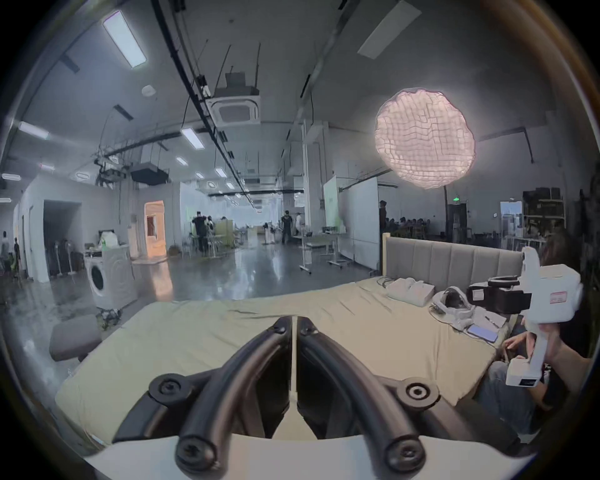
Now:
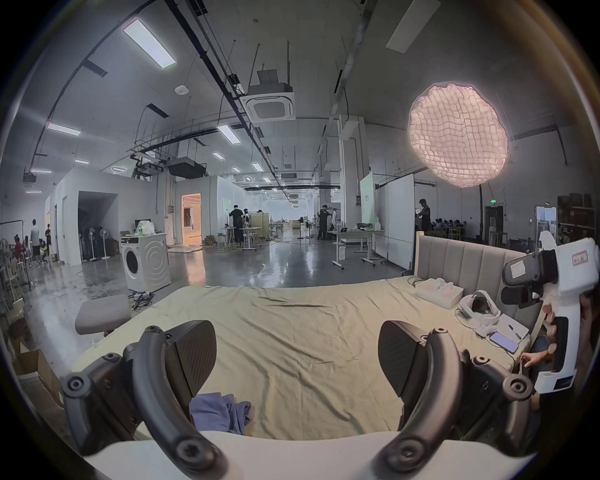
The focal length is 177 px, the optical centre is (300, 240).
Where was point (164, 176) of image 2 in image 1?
[127, 182]
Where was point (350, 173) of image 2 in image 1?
[314, 177]
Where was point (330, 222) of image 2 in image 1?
[295, 227]
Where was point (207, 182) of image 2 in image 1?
[169, 188]
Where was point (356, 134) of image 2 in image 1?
[320, 138]
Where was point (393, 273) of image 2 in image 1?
[361, 275]
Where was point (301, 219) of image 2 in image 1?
[265, 225]
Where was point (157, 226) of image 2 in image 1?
[120, 237]
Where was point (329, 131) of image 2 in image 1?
[293, 136]
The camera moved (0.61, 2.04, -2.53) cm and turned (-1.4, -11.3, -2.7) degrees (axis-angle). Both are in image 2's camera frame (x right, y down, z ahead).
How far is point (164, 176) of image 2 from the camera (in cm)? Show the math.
In image 1: (127, 182)
Lens distortion: too large to triangulate
Estimated depth ≈ 574.9 cm
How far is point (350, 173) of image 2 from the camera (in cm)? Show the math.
In image 1: (314, 177)
Lens distortion: small
Corrected for the turn = (314, 177) rotated by (1.4, 11.3, 2.7) degrees = (354, 171)
Shift in x = 354 - 350 = 4 px, too small to triangulate
Estimated depth ≈ 613.6 cm
